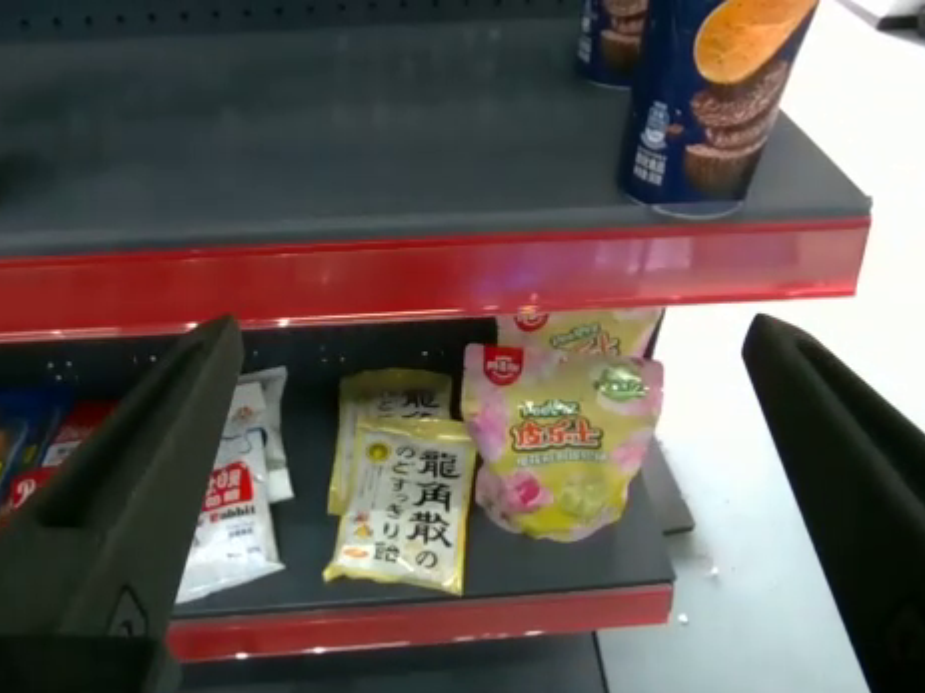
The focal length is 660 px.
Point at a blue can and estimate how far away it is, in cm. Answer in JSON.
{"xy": [724, 42], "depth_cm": 25.6}
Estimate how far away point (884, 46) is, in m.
2.519
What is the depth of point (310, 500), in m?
0.691
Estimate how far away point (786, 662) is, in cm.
103.0
